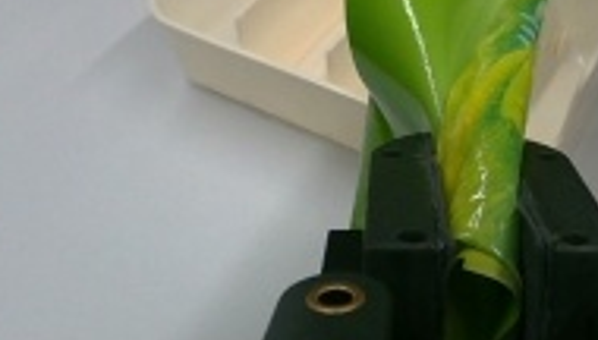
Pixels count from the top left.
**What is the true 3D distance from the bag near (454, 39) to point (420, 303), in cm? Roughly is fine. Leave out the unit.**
5

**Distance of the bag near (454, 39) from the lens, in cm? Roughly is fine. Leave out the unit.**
12

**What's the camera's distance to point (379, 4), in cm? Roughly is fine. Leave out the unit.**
12

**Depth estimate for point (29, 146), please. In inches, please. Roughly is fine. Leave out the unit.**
15

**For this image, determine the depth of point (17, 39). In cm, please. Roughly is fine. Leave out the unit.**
45

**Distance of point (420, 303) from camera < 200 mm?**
Yes

